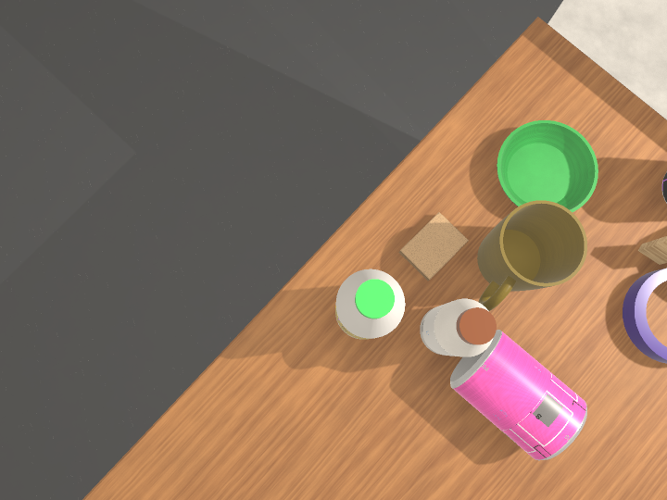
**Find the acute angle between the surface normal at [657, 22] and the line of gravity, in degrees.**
90

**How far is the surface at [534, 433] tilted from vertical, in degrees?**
53

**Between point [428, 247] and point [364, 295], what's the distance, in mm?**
184

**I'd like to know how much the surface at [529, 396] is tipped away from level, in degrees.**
0

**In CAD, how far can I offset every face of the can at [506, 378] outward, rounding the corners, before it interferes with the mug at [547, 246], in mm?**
20

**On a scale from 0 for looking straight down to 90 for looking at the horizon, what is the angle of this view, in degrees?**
10

